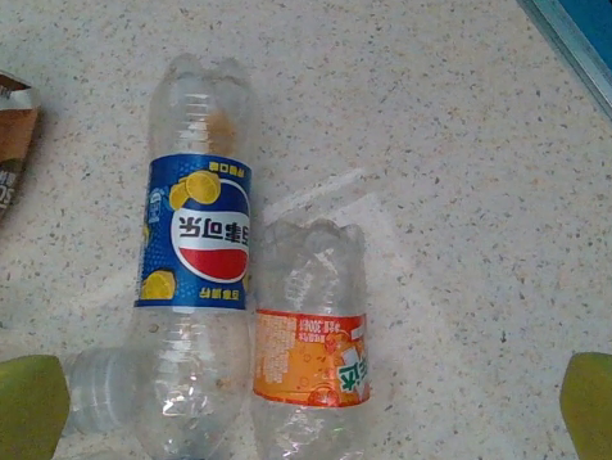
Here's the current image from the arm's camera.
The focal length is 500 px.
[request] Toward the orange-label bottle located at 312,361: must the blue-labelled bottle located at 190,325 shift left or right in the frame?
A: right B: left
[reply] A
[request] Does pushing the gripper 9 centimeters ahead make its fingertips overshoot the blue-labelled bottle located at 190,325?
A: No B: Yes
[reply] A
